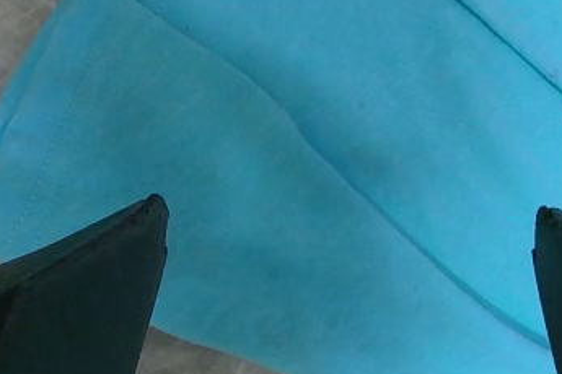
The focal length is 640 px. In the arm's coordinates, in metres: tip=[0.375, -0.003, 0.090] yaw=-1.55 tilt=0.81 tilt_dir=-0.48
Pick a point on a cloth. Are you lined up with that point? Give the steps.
Cloth: pixel (414, 12)
Spot straight below the gripper: (257, 156)
Offset right in the image: about 0.059 m
Offset up in the image: about 0.049 m
Image right, in the arm's axes = (cos(yaw), sin(yaw)) = (cos(-1.55), sin(-1.55)) = (0.021, -1.000)
Image up, in the arm's axes = (-sin(yaw), cos(yaw)) = (1.000, 0.021)
Move = offset right * image right + offset up * image up = 0.059 * (0.021, -1.000) + 0.049 * (1.000, 0.021) = (0.050, -0.058) m
Target = tip + move = (0.375, -0.003) + (0.050, -0.058) = (0.425, -0.061) m
Length of the move = sqrt(0.050^2 + (-0.058)^2) = 0.077 m
Lined up (within 0.02 m)? 0.077 >= 0.02, so no
